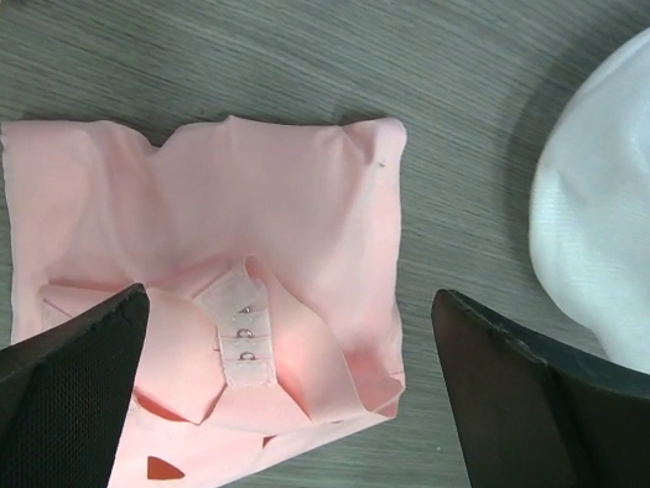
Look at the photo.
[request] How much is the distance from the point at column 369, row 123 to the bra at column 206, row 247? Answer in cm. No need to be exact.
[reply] About 8 cm.
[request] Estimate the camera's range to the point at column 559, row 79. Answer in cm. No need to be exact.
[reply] 24 cm, roughly.
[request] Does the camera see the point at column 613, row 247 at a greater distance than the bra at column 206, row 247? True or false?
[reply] true
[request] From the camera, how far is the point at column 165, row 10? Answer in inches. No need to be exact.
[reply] Maybe 7 in.
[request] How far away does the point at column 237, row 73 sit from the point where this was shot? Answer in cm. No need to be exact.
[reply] It's 19 cm away.
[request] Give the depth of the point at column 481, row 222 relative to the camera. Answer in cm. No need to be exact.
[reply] Roughly 25 cm.
